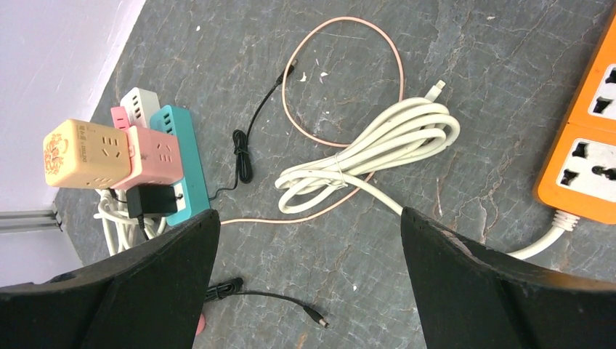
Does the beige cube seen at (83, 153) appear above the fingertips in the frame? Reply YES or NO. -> YES
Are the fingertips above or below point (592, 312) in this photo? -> above
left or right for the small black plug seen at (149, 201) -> left
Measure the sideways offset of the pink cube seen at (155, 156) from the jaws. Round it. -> left: 18cm
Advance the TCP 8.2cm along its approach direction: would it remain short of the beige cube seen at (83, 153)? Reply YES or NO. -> YES
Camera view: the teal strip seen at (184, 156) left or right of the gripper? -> left
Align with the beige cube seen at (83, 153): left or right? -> left
